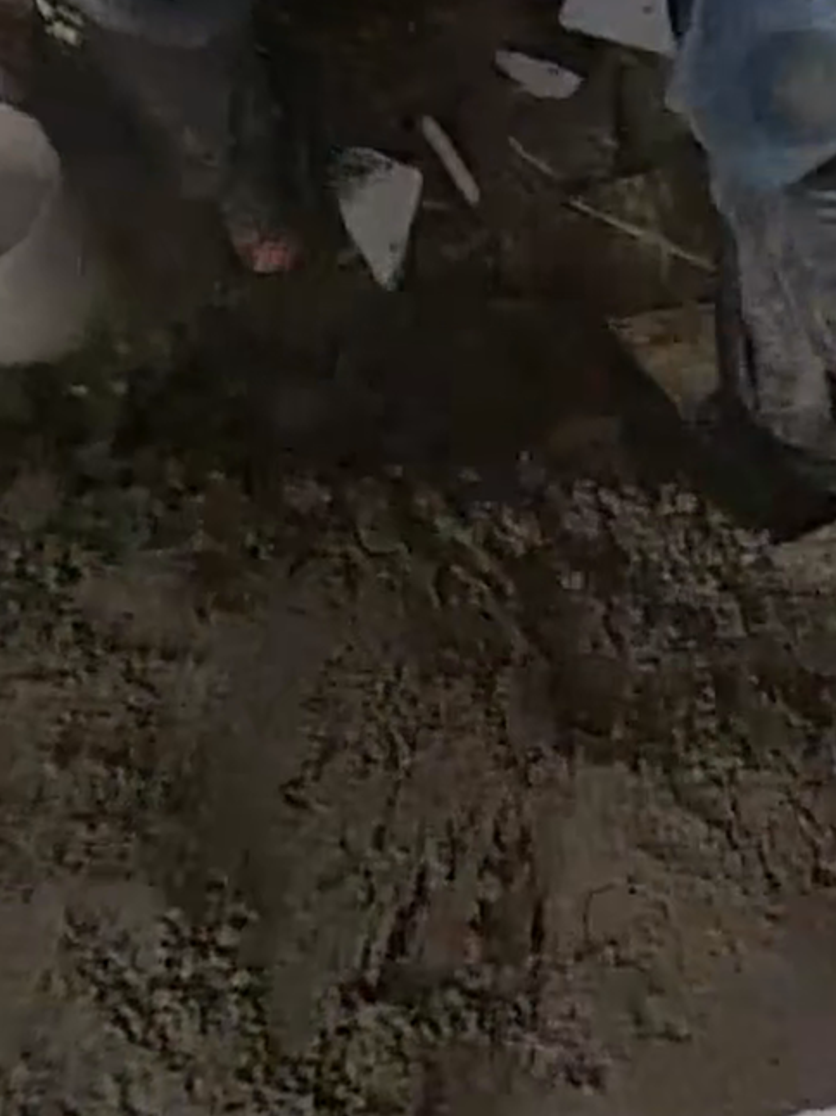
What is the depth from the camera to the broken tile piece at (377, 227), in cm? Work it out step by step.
Edge pixels: (380, 152), (380, 287)
True span across the line of sight ≈ 6.4 cm
Span in the image = 287 − 152 = 135 px
Focal length ≈ 1290 px
Depth = focal length × true span / span in the image = 1290 × 6.4 / 135 = 61.2 cm
